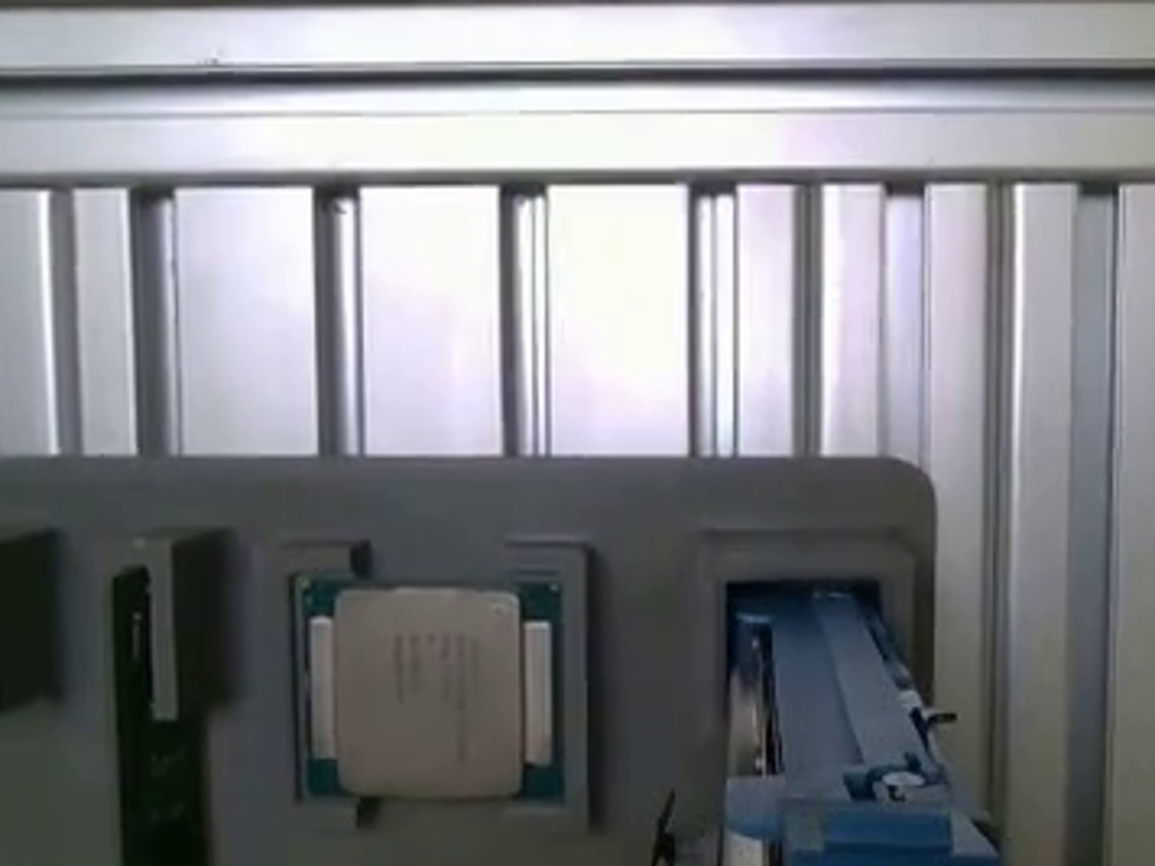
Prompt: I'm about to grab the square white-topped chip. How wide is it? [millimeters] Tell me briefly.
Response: Just about 37mm.

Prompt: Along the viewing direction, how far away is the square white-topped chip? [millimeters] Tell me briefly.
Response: 251mm.

